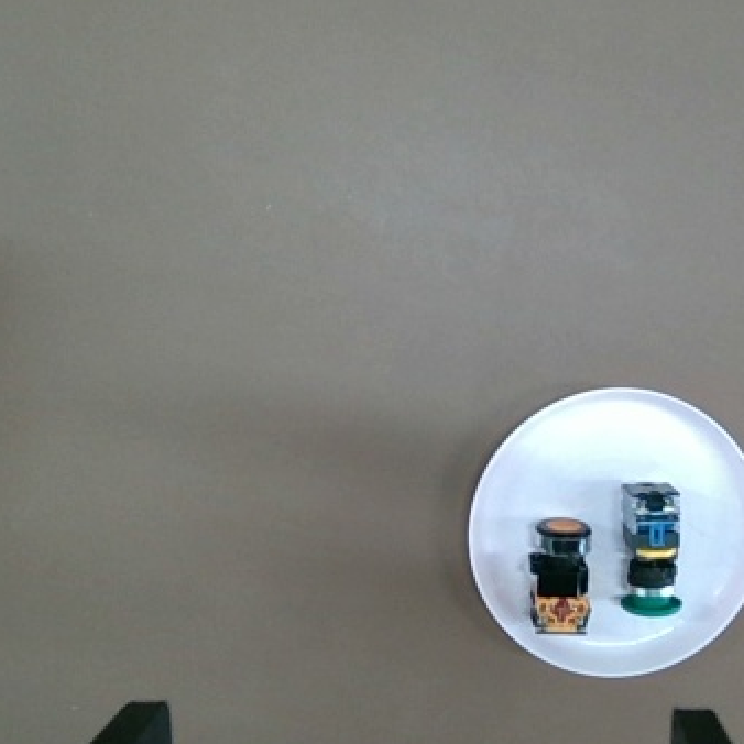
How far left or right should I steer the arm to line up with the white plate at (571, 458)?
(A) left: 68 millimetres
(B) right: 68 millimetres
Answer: B
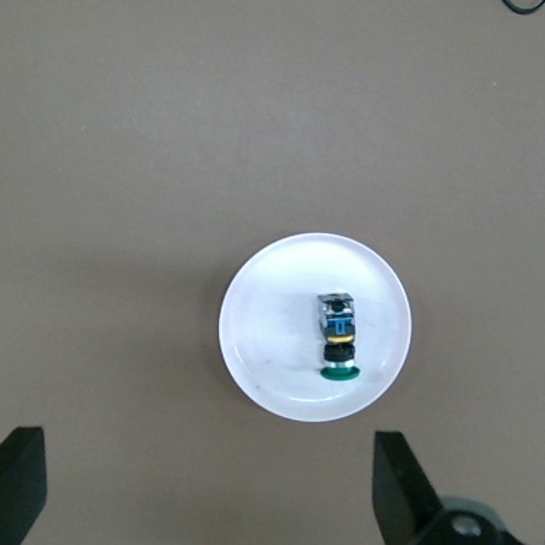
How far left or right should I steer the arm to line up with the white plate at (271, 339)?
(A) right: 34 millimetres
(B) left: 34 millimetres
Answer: A
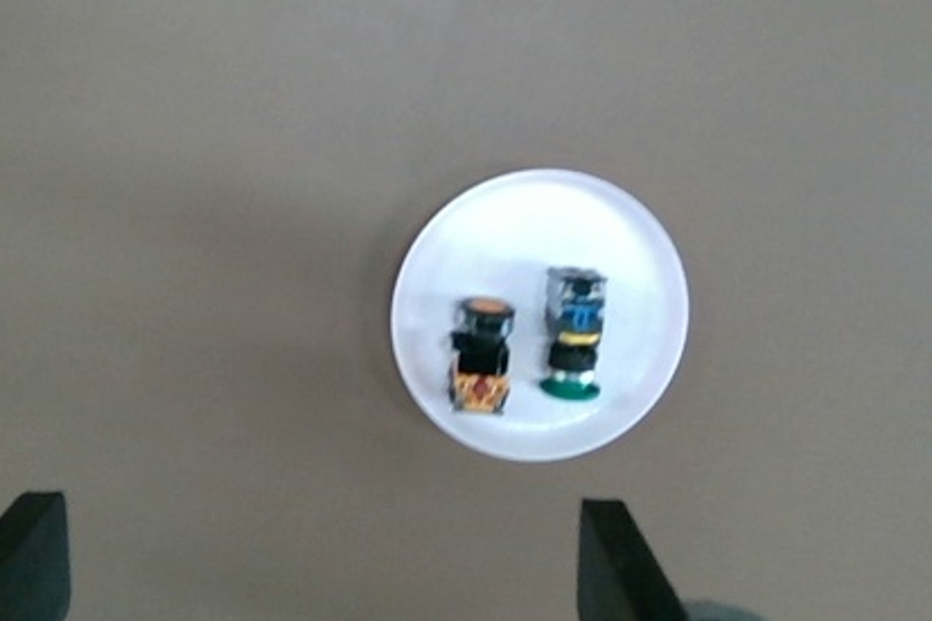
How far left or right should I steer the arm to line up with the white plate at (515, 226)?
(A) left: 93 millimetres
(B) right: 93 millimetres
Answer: B
